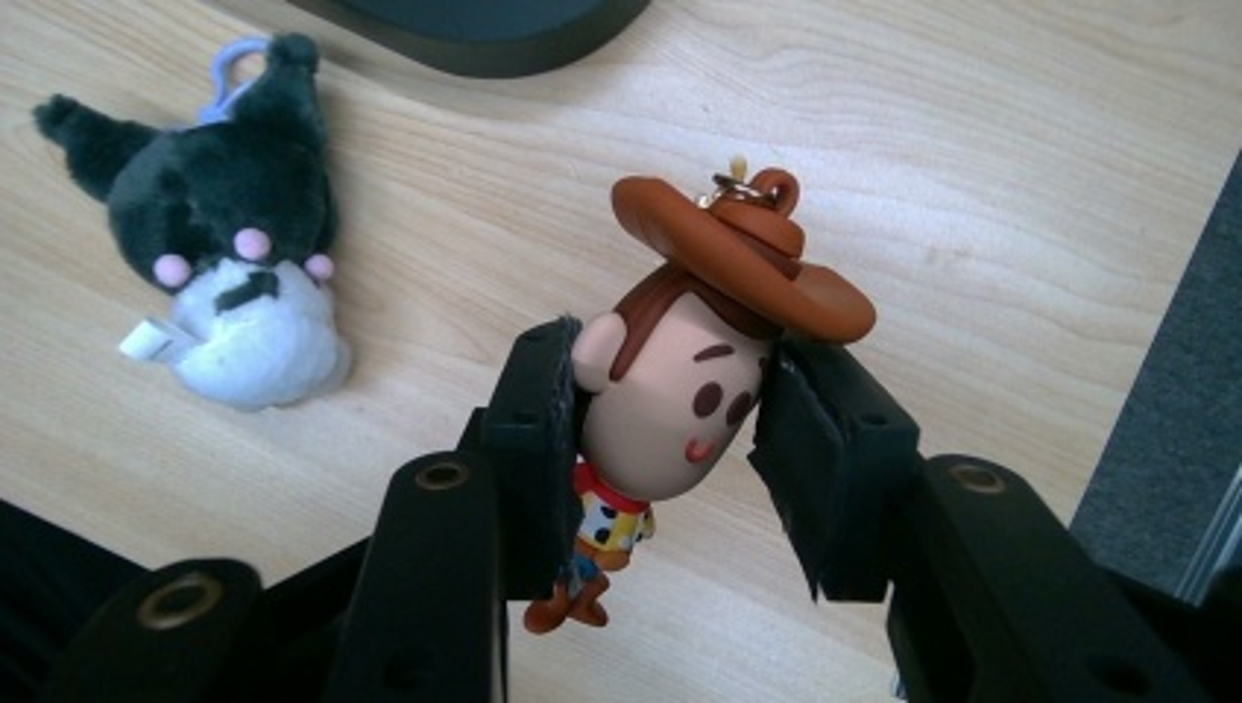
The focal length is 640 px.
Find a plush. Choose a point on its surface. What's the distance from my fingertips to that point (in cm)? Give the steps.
Where the fingertips would meet: pixel (670, 388), depth ≈ 11.2 cm
Plush: pixel (212, 191), depth ≈ 20.6 cm
Forward = object depth − fingertip depth = 20.6 − 11.2 = 9.4 cm
Right of the fingertips ≈ -14.2 cm
Down from the fingertips ≈ -5.9 cm
Distance = √(forward² + right² + down²) = √(9.4² + (-14.2)² + (-5.9)²) = 18.0 cm
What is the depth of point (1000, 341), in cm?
24.4
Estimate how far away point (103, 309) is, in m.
0.26
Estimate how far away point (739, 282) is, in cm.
8.0
